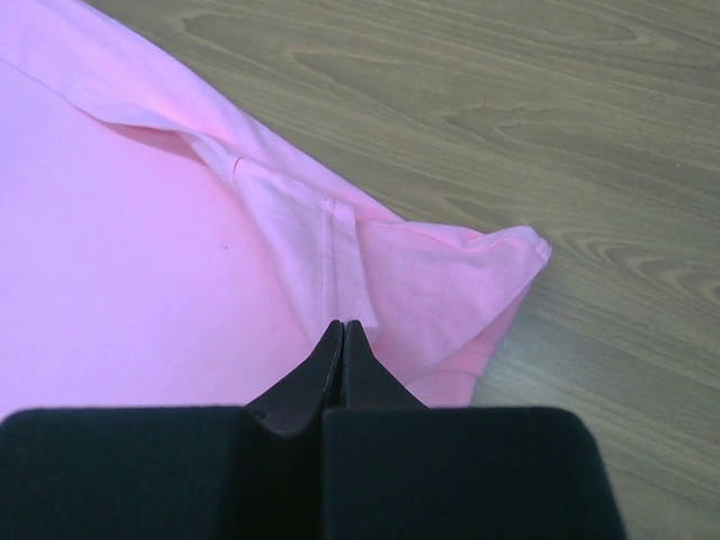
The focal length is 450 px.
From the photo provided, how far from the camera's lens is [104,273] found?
1.092ft

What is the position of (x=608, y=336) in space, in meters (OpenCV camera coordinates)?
(0.156, 0.040, 0.280)

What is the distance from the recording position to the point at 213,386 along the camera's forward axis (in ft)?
1.000

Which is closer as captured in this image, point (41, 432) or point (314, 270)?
point (41, 432)

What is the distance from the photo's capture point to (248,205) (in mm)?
309

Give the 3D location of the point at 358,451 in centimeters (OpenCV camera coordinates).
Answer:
(0.0, 1.3, 3.2)

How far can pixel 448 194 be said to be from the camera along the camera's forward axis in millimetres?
313

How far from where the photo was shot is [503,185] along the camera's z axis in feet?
1.014

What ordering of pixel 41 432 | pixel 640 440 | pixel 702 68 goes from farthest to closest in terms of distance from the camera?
pixel 702 68
pixel 640 440
pixel 41 432

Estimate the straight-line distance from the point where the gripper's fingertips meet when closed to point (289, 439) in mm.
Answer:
105

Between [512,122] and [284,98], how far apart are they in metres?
0.173

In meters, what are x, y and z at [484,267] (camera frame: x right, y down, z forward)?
(0.078, -0.004, 0.284)

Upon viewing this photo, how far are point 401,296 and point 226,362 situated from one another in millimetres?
129

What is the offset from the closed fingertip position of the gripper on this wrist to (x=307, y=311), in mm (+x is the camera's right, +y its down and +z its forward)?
(-30, 5, 137)

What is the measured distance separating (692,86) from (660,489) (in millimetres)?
269

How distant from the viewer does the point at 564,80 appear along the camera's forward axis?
320 millimetres

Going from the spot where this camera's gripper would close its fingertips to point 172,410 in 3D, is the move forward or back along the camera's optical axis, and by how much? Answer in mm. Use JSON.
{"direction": "back", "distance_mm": 115}

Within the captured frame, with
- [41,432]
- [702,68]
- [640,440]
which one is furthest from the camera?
[702,68]

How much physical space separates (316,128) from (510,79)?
148 mm

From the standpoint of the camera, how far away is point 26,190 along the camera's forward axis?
1.175 ft

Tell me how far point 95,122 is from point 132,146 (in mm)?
44

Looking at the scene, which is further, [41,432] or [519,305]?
[519,305]

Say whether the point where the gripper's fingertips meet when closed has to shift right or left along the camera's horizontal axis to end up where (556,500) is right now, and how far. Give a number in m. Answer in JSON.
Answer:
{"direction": "right", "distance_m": 0.018}

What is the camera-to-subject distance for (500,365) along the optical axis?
0.285 m

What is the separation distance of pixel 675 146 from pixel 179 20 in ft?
1.309

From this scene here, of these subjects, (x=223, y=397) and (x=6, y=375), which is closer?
(x=223, y=397)

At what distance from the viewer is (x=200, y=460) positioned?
3.2cm
